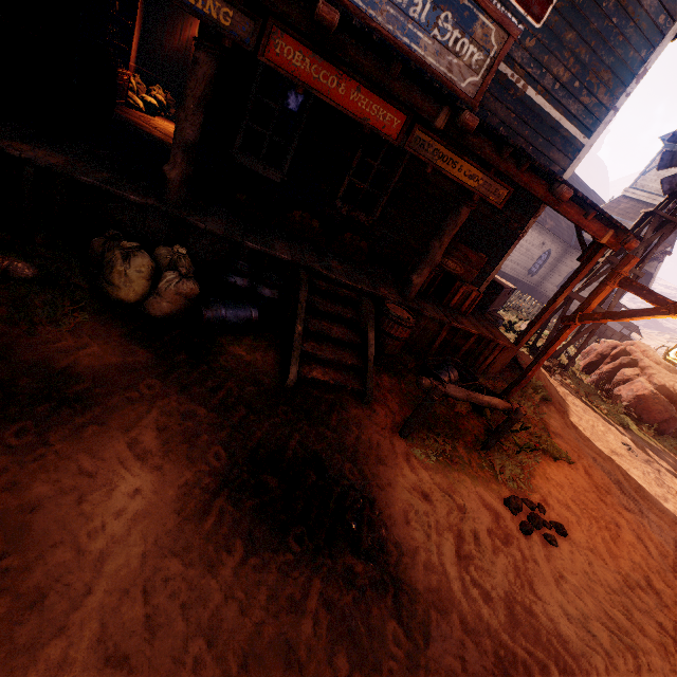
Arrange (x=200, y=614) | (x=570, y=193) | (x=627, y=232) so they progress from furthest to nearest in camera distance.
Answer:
(x=627, y=232)
(x=570, y=193)
(x=200, y=614)

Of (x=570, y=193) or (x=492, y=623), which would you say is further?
(x=570, y=193)

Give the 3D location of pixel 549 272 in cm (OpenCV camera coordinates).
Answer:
(1780, -558, 2855)

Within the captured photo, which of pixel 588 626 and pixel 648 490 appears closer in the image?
pixel 588 626

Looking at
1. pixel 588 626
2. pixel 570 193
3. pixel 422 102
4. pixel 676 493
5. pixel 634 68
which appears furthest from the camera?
pixel 676 493

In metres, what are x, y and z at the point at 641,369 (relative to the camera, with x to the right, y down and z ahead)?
(10.38, 1.07, 11.59)

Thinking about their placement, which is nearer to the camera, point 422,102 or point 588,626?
point 588,626

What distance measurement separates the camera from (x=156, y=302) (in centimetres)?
412

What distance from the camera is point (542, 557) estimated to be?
3.88 m

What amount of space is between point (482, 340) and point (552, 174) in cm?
321

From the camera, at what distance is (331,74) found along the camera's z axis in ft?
13.0

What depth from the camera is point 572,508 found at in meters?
5.04

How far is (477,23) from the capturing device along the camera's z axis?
12.9 feet

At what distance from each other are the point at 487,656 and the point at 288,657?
66.7 inches

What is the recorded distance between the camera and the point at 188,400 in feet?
11.1

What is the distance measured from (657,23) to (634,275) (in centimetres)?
645

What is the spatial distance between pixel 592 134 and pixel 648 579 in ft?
25.8

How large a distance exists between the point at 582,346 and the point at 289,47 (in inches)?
462

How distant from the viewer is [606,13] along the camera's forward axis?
584 cm

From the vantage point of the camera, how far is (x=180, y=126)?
4.04 metres

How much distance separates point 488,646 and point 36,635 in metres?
3.12

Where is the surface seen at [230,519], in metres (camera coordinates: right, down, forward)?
(-0.84, 1.41, 2.62)

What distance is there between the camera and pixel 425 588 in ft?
9.61
